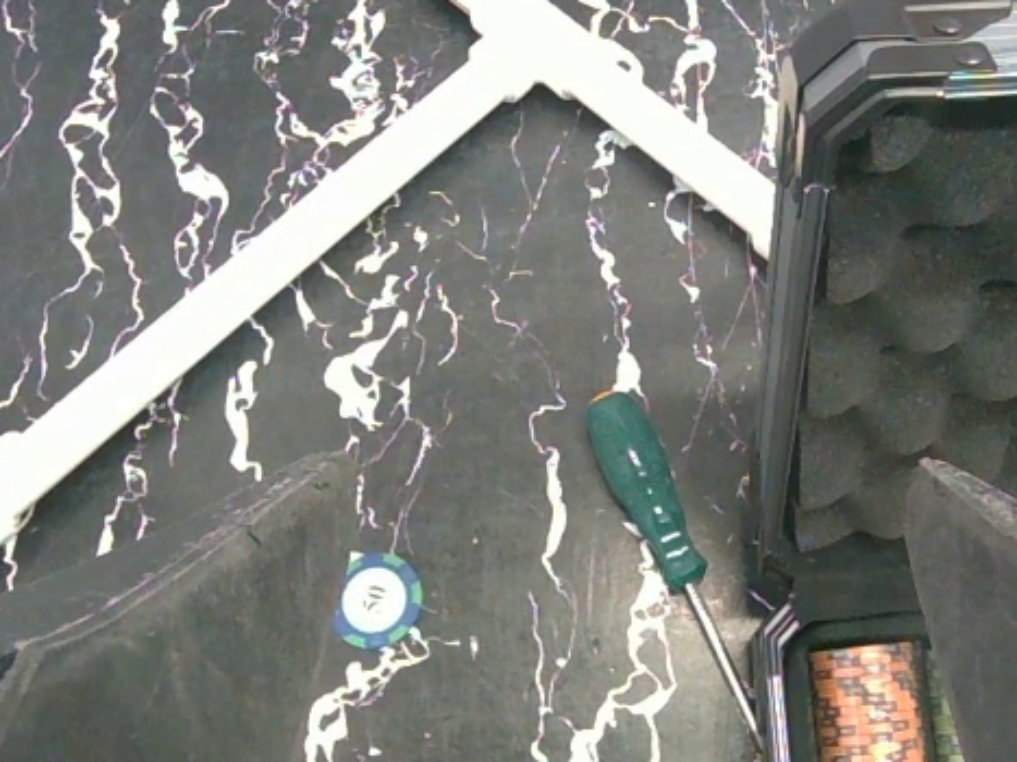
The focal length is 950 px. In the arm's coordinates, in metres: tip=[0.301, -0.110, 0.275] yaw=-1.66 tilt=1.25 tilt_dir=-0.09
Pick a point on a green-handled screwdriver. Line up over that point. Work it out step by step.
Green-handled screwdriver: at (645, 493)
Going straight down, the gripper lands at: (641, 640)
Error right in the image ~ 0.002 m
Error up in the image ~ 0.057 m
Image right, in the arm's axes = (cos(yaw), sin(yaw)) = (cos(-1.66), sin(-1.66)) = (-0.089, -0.996)
Image up, in the arm's axes = (-sin(yaw), cos(yaw)) = (0.996, -0.089)
Move = error right * image right + error up * image up = 0.002 * (-0.089, -0.996) + 0.057 * (0.996, -0.089) = (0.057, -0.007) m
Target = tip + move = (0.301, -0.110) + (0.057, -0.007) = (0.358, -0.117) m
Distance to move = sqrt(0.057**2 + (-0.007)**2) = 0.057 m
Lined up already (within 0.02 m)? 0.057 >= 0.02, so no
